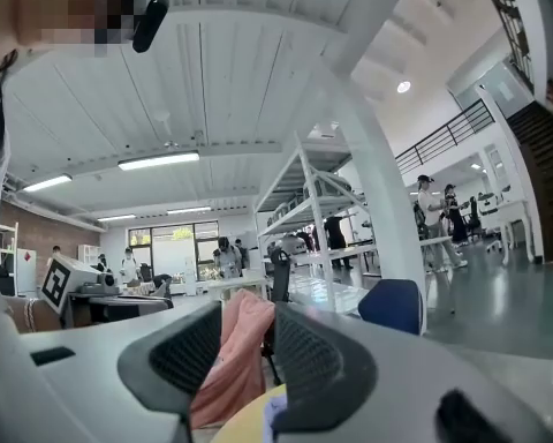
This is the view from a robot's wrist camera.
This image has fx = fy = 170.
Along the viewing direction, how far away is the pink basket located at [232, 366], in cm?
59.3 cm
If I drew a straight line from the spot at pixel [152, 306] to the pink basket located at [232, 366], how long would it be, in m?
0.663 m
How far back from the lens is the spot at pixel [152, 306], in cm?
16.8 cm
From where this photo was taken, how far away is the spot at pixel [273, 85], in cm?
172.9 cm
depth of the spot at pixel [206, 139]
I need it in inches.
93.1 in
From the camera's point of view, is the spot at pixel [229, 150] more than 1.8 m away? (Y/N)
Y
